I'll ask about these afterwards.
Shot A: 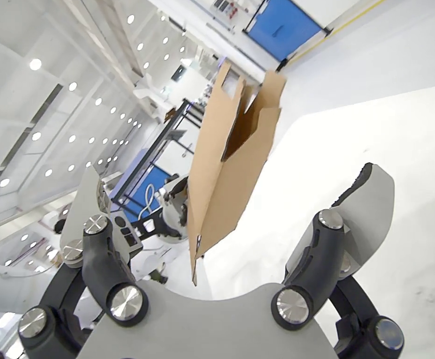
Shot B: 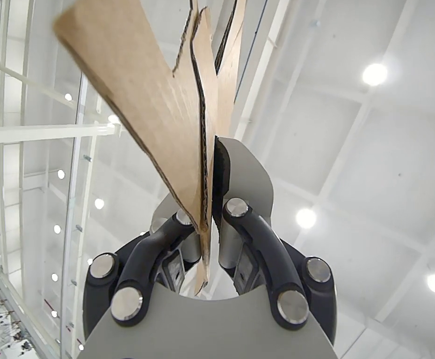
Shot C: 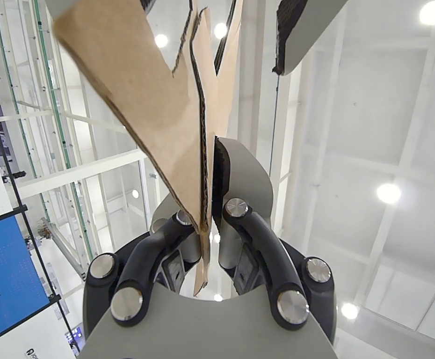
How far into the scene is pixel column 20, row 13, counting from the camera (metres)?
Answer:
4.02 m
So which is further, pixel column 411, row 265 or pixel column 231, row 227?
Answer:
Pixel column 411, row 265
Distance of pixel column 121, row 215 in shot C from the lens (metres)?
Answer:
6.04 m
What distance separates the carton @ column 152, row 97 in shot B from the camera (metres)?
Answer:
0.05 m
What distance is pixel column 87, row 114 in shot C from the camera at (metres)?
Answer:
4.95 m
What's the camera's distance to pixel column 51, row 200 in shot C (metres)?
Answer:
4.81 m
